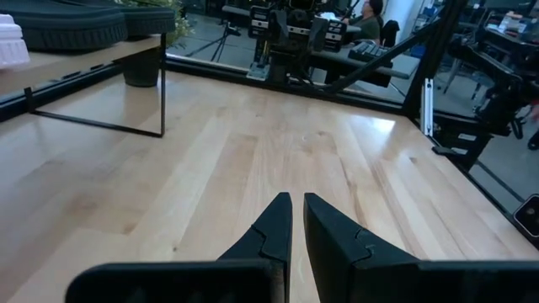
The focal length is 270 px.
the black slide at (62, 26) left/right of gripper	Left
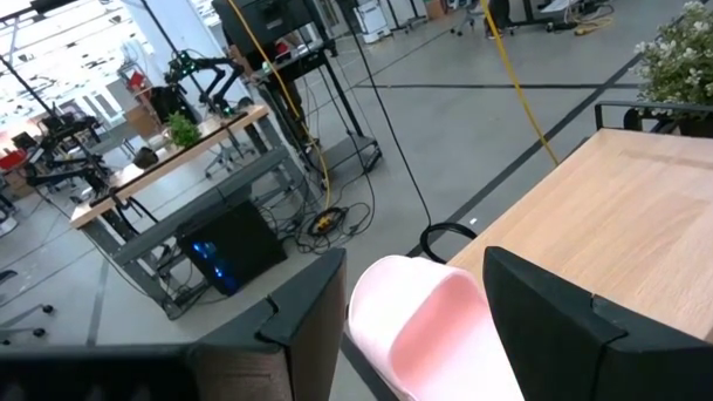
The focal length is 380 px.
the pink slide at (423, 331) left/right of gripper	Right
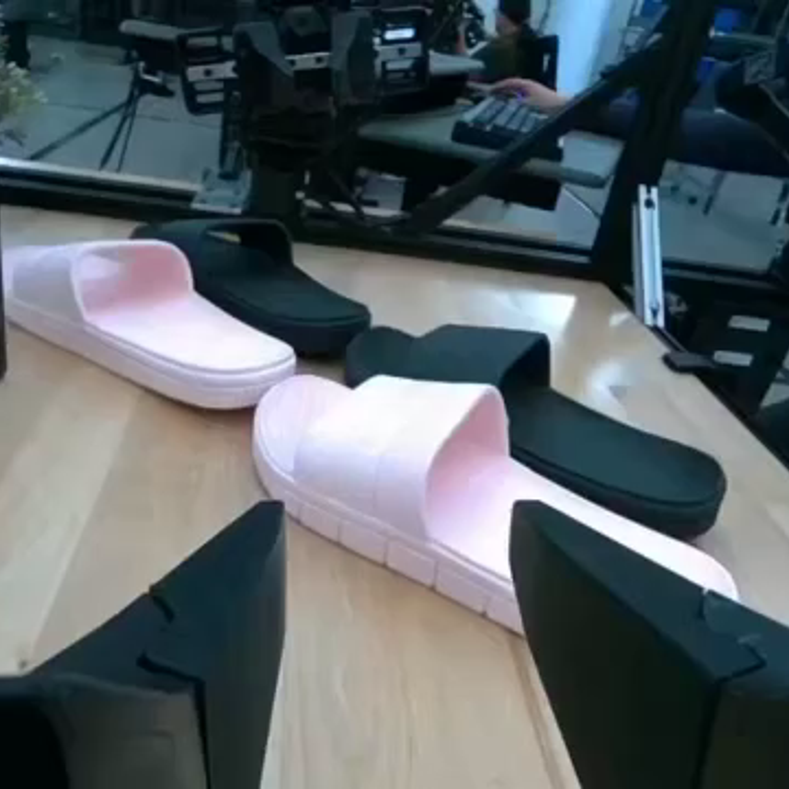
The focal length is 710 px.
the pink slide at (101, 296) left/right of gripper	Left
